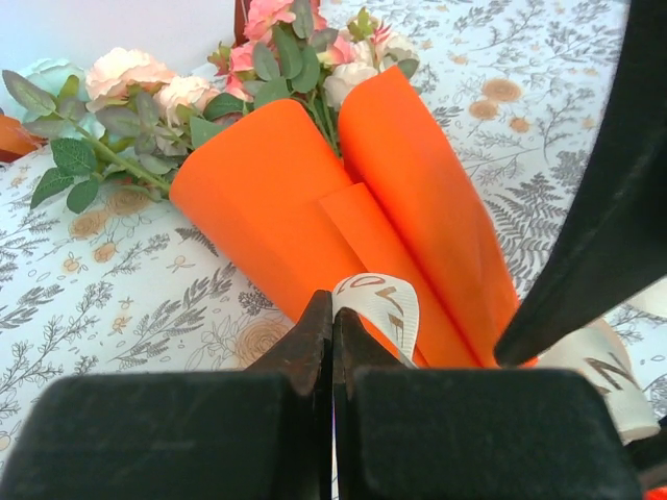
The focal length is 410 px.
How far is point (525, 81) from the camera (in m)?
0.439
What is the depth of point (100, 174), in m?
0.342
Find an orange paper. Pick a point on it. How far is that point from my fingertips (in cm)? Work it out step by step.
Where the fingertips would meet: pixel (333, 302), depth ≈ 14.9 cm
Orange paper: pixel (304, 223), depth ≈ 23.8 cm
Ahead = object depth - fingertip depth = 23.8 - 14.9 = 8.9 cm
Right of the fingertips ≈ -1.6 cm
Down from the fingertips ≈ -3.5 cm
Total distance = √(ahead² + right² + down²) = √(8.9² + (-1.6)² + (-3.5)²) = 9.7 cm
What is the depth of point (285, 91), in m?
0.355
